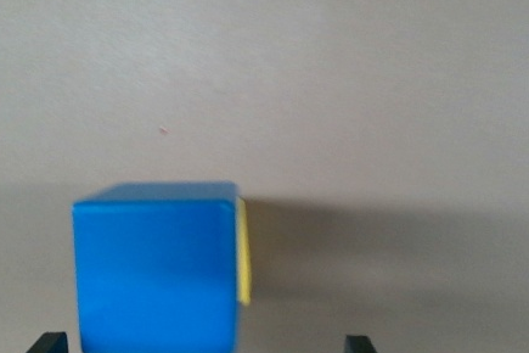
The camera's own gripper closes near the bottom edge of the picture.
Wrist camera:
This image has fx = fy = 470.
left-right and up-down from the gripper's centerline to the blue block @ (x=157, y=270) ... left 1.5cm, up 3.3cm
